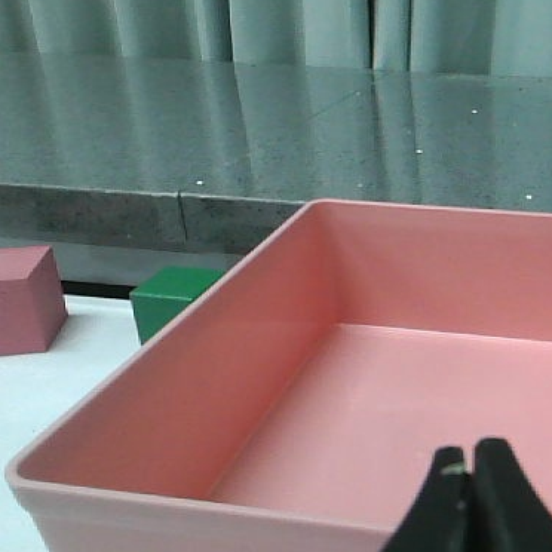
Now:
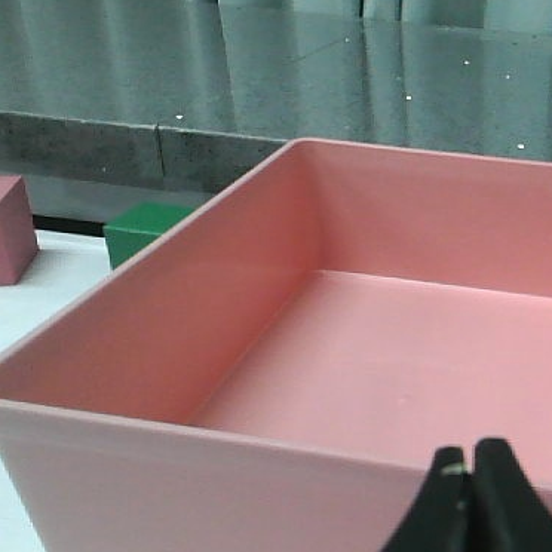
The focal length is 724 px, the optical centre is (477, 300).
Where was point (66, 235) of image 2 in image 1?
[92, 299]
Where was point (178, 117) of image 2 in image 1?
[199, 183]
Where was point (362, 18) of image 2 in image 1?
[372, 70]
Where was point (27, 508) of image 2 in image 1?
out of view
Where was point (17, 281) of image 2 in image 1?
[47, 348]
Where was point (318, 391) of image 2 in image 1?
[339, 448]
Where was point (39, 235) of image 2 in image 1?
[67, 300]
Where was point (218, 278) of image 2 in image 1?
[241, 342]
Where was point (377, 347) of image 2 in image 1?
[395, 401]
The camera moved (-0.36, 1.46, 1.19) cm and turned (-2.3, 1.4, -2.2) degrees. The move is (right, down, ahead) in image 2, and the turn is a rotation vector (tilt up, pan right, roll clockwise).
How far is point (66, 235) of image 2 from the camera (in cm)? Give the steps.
Match in image 1: (92, 299)
Lens distortion: small
With the camera's turn undone = (92, 299) rotated by (2.3, -1.4, 2.2) degrees = (69, 254)
Disparity in y = 254 − 235 = 19 px
Pixels from centre = 254 − 300 = -46 px
Depth = (focal length × move down − pixels from centre × move ahead) / disparity = (724 × 1.46 − (-46) × 1.19) / 19 = (1057.04 − (-54.74)) / 19 = 1111.78 / 19 = 58.5 cm
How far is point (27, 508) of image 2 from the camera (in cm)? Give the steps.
Match in image 1: out of view, so can't triangulate
Depth by eye ≈ 26.7 cm
